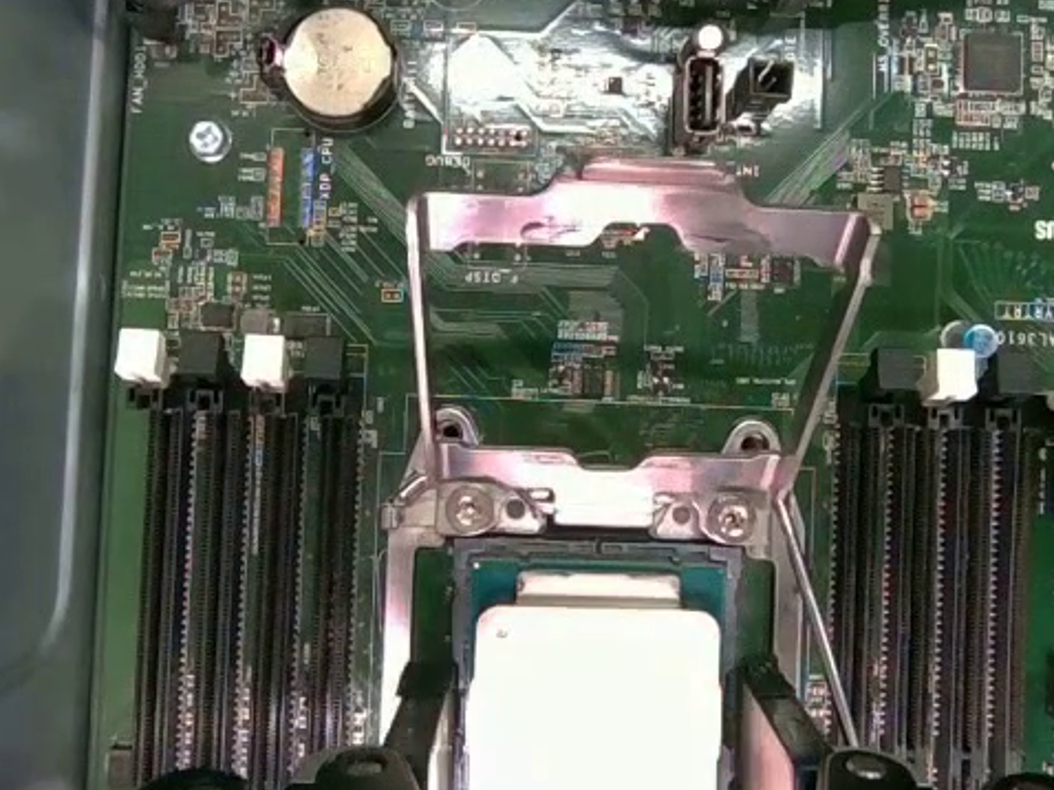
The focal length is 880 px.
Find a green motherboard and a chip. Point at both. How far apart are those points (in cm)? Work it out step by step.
Green motherboard: at (942, 111), depth: about 16.5 cm
Chip: at (993, 56), depth: about 16.5 cm
Gap across the image: about 1.4 cm
Depth gap = 16.5 - 16.5 = 0.0 cm
Straight-line distance = sqrt(gap across the image^2 + depth gap^2) = sqrt(1.4^2 + 0.0^2) = 1.4 cm
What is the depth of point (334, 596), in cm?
15.7
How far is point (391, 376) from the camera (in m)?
0.160
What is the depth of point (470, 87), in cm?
16.3
